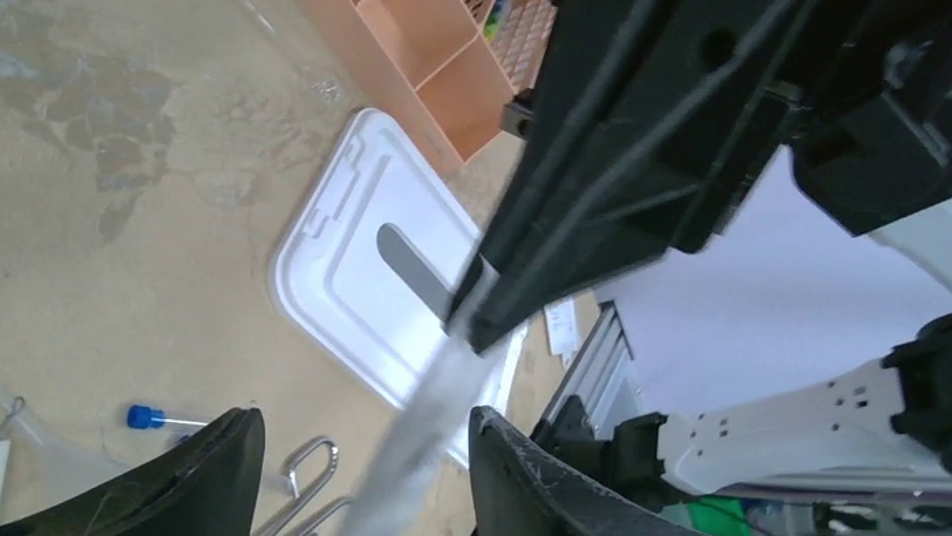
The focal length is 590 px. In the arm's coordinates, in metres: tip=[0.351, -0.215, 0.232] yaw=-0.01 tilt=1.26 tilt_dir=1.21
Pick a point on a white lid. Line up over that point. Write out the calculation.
White lid: at (383, 235)
Spot straight below the gripper: (58, 451)
Error right in the image ≈ 0.213 m
Error up in the image ≈ 0.180 m
Image right, in the arm's axes = (cos(yaw), sin(yaw)) = (cos(-0.01), sin(-0.01)) = (1.000, -0.010)
Image up, in the arm's axes = (-sin(yaw), cos(yaw)) = (0.010, 1.000)
Move = error right · image right + error up · image up = 0.213 · (1.000, -0.010) + 0.180 · (0.010, 1.000) = (0.215, 0.178) m
New position = tip + move = (0.351, -0.215) + (0.215, 0.178) = (0.566, -0.037) m
Length of the move = √(0.215² + 0.178²) = 0.279 m
Already lined up (within 0.02 m)? 0.279 ≥ 0.02, so no
